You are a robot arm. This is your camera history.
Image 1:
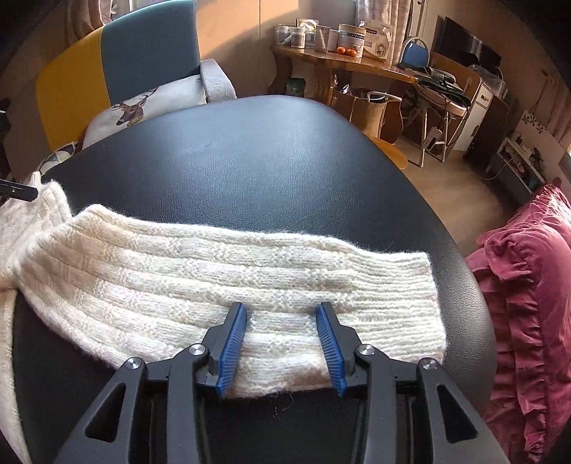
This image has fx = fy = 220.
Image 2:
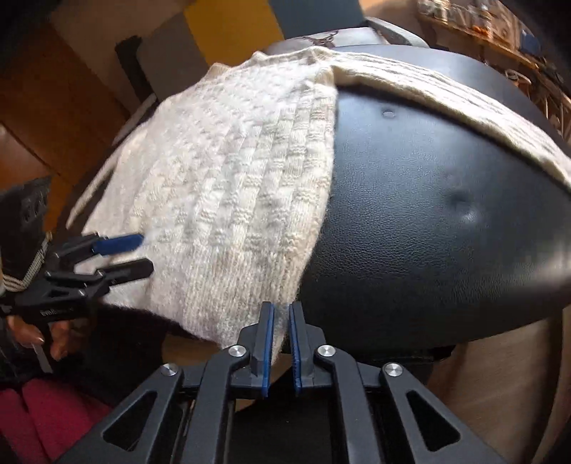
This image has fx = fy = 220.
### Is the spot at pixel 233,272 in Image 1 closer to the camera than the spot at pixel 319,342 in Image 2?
no

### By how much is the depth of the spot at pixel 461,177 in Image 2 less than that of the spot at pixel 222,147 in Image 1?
3.8 inches

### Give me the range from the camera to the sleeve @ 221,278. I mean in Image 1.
5.4 inches

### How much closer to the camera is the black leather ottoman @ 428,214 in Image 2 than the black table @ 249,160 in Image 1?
3.2 inches

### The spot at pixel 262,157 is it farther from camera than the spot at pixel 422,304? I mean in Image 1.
yes

